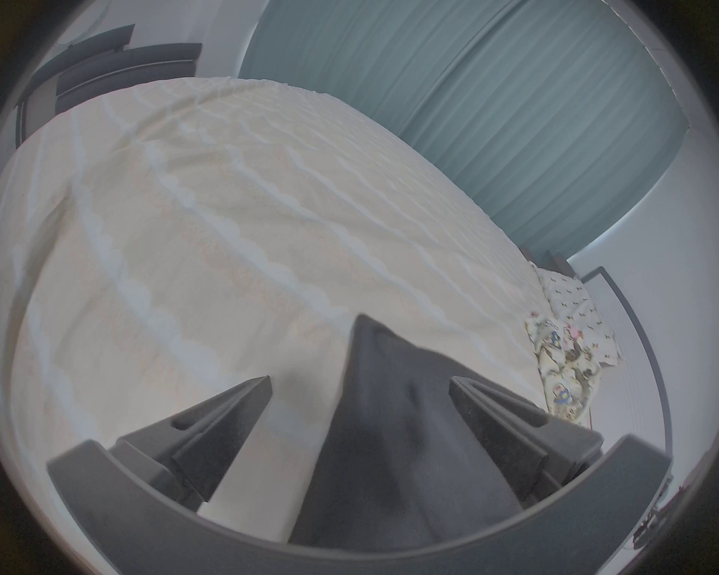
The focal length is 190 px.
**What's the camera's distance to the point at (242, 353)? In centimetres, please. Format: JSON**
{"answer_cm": 9.5}

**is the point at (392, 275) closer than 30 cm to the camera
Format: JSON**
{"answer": true}

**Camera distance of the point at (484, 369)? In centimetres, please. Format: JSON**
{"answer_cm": 19.5}

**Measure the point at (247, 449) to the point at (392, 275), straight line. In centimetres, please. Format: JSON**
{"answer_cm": 17.7}

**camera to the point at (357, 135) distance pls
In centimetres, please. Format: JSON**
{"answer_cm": 46.3}

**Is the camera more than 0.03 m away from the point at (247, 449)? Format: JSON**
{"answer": true}

